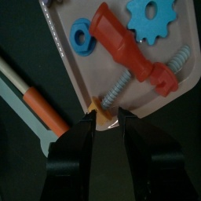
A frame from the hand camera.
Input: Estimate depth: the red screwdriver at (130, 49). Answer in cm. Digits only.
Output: 11.5
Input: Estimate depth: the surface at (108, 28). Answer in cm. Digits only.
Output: 11.3
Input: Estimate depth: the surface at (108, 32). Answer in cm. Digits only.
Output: 11.4
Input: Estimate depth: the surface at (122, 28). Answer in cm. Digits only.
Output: 11.4
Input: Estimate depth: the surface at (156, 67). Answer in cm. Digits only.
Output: 12.2
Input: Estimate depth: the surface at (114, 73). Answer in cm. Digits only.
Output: 14.6
